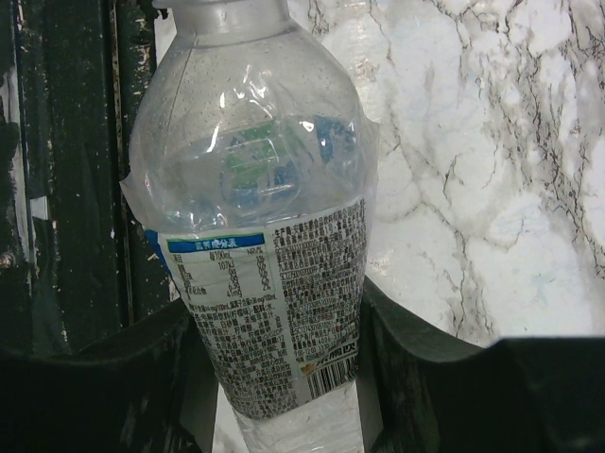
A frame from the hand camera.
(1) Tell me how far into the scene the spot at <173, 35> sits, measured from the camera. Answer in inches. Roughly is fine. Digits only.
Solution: 10
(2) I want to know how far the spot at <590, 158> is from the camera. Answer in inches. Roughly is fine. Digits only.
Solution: 9
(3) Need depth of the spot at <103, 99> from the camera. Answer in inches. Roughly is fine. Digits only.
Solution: 10
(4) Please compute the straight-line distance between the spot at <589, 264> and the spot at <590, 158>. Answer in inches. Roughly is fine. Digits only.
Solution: 3
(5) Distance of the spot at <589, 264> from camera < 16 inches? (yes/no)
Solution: yes
